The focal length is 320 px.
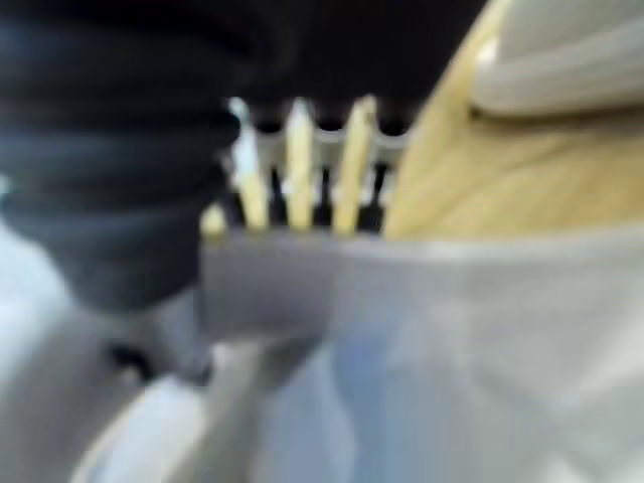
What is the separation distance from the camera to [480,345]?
0.503ft

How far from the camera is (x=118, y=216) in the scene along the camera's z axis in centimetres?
6.0

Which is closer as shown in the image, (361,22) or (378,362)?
(361,22)

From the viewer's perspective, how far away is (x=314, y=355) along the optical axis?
15.6cm

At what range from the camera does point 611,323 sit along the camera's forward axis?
0.495ft

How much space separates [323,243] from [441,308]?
8.3cm

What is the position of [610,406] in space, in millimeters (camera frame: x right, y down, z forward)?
(135, 67, 140)

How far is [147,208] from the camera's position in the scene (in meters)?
0.062

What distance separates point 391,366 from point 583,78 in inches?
8.05

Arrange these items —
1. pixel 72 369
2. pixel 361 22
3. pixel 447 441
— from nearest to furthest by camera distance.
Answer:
pixel 361 22 < pixel 72 369 < pixel 447 441

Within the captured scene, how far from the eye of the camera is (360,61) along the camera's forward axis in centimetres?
7.0

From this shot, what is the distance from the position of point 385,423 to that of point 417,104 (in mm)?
128

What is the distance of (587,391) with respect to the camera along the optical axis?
0.475 feet

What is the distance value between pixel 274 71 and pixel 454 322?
5.58 inches

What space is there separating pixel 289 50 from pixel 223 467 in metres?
0.149

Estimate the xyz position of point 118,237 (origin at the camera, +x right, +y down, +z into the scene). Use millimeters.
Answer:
(-37, -4, 62)

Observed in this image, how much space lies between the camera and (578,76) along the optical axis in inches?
7.40

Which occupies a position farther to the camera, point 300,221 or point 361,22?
point 300,221

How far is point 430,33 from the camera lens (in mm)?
65

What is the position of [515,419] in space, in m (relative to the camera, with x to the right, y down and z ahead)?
(0.094, 0.073, 0.143)

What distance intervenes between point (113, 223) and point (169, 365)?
2.26 inches

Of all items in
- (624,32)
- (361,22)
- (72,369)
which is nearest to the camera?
(361,22)

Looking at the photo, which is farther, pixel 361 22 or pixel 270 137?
pixel 270 137
